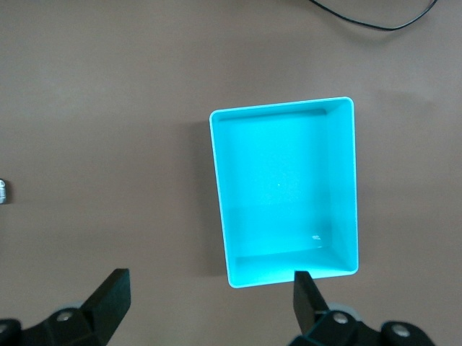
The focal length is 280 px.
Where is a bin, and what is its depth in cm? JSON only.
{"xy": [346, 187], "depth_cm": 51.7}
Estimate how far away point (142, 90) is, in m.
0.546
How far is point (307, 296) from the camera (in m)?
0.120
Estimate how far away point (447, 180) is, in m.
0.595
